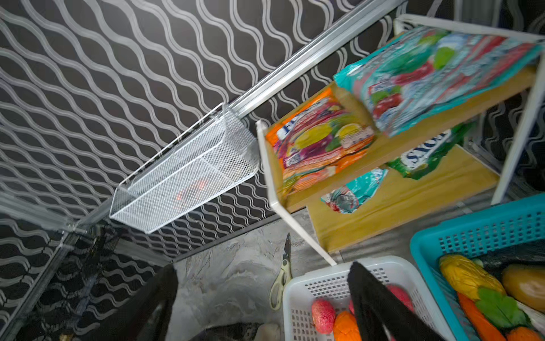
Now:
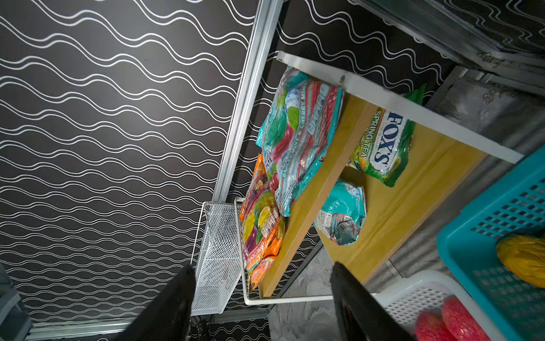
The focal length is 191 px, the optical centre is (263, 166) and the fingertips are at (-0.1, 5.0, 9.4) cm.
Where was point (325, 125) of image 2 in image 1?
[497, 70]
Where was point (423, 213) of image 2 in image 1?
[422, 211]
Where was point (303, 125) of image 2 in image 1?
[455, 66]
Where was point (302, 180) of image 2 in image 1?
[434, 108]
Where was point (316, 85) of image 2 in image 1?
[500, 37]
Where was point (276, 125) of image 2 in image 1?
[406, 60]
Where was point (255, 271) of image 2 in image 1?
[305, 176]
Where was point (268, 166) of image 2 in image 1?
[381, 88]
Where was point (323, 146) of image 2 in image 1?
[482, 86]
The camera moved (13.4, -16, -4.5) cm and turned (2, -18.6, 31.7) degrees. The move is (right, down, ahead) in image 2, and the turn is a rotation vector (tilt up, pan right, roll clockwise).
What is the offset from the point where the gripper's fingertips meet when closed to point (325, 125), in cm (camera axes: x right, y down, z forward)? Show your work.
Same point in image 1: (497, 70)
Lens distortion: small
With the camera's turn undone = (497, 70) rotated by (-2, 18.6, -31.7) degrees = (568, -164)
Shift in y = -164 - 125 = -289 px
Pixels from centre = -164 - 166 = -330 px
Depth = (focal length * move down - pixels from centre * move ahead) / shift = (191 * (-16) - (-330) * (-4.5)) / (-289) = (-3056 - 1485) / (-289) = -4541 / (-289) = 15.7 cm
Right of the camera ≈ 5.1 cm
Down from the camera ≈ -3.1 cm
From the fingertips = (right, down, depth) - fingertips = (5.1, -3.1, 15.7) - (-0.1, 5.0, 9.4) = (5.2, -8.1, 6.3) cm
Between the fingers? no
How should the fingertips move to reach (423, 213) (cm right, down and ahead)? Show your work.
Same point in image 1: (422, 211)
Lens distortion: small
With the camera's turn undone = (422, 211) rotated by (-2, 18.6, -31.7) degrees = (574, 85)
Shift in x = 574 - 423 = 151 px
Pixels from centre = 574 - 263 = 311 px
Depth = (focal length * move right - pixels from centre * move ahead) / shift = (191 * 13.4 - 311 * (-4.5)) / 151 = (2559.4 - (-1399.5)) / 151 = 3958.9 / 151 = 26.2 cm
Right of the camera ≈ 22.1 cm
Down from the camera ≈ 6.1 cm
From the fingertips = (right, down, depth) - fingertips = (22.1, 6.1, 26.2) - (-0.1, 5.0, 9.4) = (22.2, 1.1, 16.8) cm
Between the fingers? no
